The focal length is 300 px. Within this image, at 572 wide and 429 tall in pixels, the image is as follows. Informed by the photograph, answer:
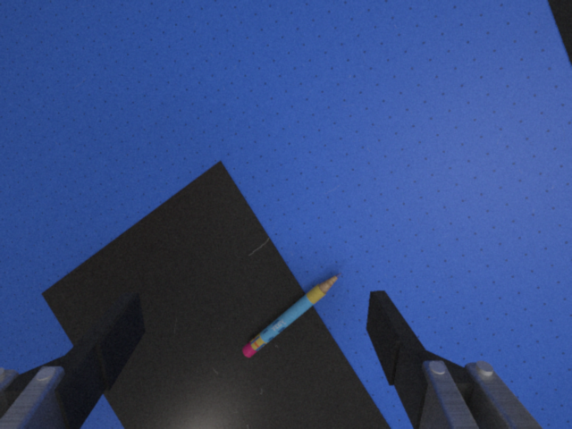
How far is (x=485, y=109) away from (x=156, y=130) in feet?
0.76

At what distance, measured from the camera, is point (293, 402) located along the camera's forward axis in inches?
9.37

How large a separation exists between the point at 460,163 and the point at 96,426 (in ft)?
1.25

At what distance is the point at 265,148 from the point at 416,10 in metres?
0.13

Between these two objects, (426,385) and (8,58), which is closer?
(426,385)

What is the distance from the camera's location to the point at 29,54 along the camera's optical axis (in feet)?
0.83

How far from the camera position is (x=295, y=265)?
0.23 meters

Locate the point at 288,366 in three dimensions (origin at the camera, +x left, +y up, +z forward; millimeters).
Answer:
(-2, -118, 235)

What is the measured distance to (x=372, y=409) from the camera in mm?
225

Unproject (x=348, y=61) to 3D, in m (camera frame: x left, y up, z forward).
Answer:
(-0.041, 0.102, 0.202)

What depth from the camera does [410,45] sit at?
19.3 cm

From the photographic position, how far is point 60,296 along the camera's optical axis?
0.903ft

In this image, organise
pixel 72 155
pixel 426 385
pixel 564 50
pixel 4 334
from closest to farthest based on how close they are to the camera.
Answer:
pixel 426 385, pixel 564 50, pixel 72 155, pixel 4 334

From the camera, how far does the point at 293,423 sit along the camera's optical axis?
0.24 meters

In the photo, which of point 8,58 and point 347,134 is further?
point 8,58

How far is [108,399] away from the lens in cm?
27.7

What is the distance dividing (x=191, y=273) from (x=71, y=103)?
0.568 feet
